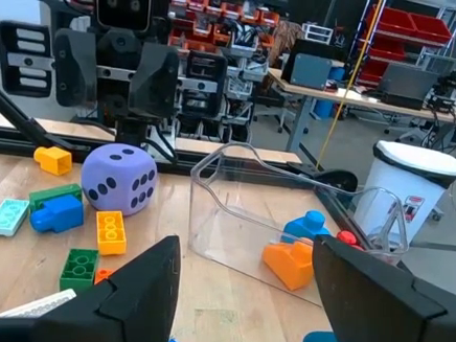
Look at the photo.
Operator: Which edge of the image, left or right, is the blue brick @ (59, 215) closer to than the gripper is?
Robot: left
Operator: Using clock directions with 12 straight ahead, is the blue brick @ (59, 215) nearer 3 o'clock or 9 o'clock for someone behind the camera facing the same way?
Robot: 9 o'clock
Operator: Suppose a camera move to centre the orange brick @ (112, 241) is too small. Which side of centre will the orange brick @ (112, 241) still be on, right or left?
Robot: left
